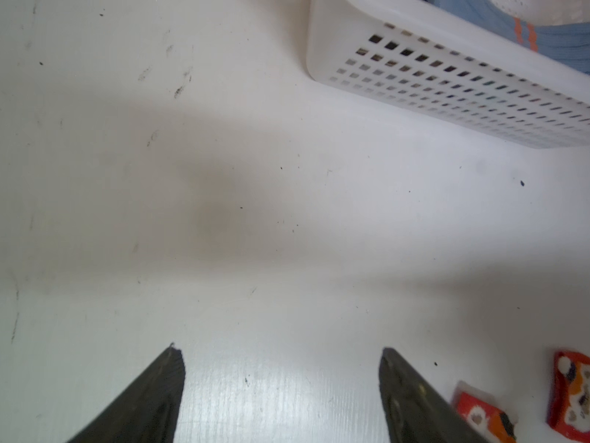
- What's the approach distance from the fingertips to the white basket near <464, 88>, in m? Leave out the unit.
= 0.124
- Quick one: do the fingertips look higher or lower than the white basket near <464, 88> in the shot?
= lower
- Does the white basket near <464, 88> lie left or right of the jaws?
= right
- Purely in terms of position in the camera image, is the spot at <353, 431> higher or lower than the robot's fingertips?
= lower
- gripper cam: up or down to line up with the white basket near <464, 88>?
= up
